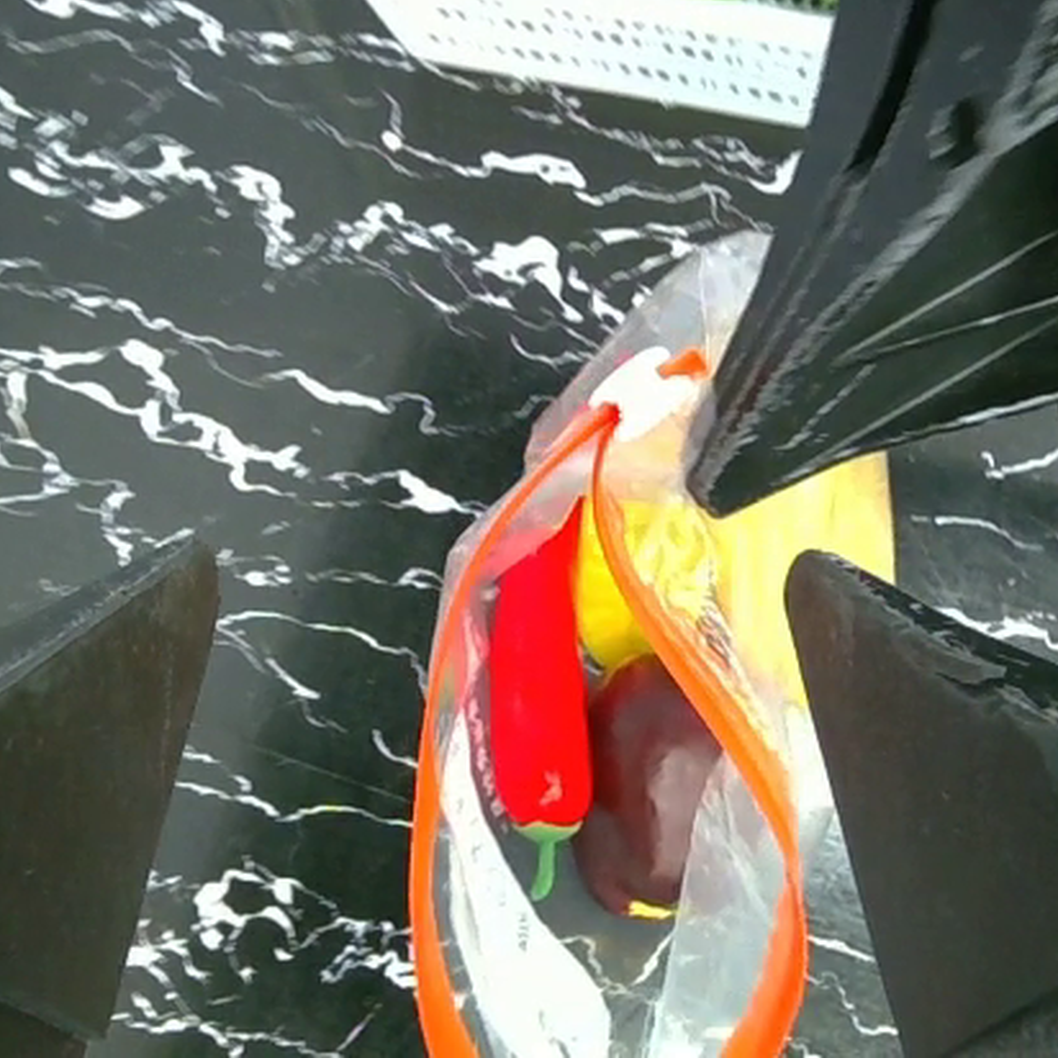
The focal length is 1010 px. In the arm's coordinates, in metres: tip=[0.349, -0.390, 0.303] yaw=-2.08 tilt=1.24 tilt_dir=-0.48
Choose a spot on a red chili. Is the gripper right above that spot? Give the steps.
Red chili: pixel (537, 686)
Going straight down, the gripper lands at: (561, 719)
Gap right in the image: about -0.006 m
Gap up in the image: about 0.009 m
Image right, in the arm's axes = (cos(yaw), sin(yaw)) = (cos(-2.08), sin(-2.08)) = (-0.487, -0.873)
Image up, in the arm's axes = (-sin(yaw), cos(yaw)) = (0.873, -0.487)
Move = gap right * image right + gap up * image up = -0.006 * (-0.487, -0.873) + 0.009 * (0.873, -0.487) = (0.011, 0.001) m
New position = tip + move = (0.349, -0.390) + (0.011, 0.001) = (0.360, -0.389) m
Length of the move = sqrt(0.011^2 + 0.001^2) = 0.011 m
Lined up (within 0.02 m)? 0.011 < 0.02, so yes
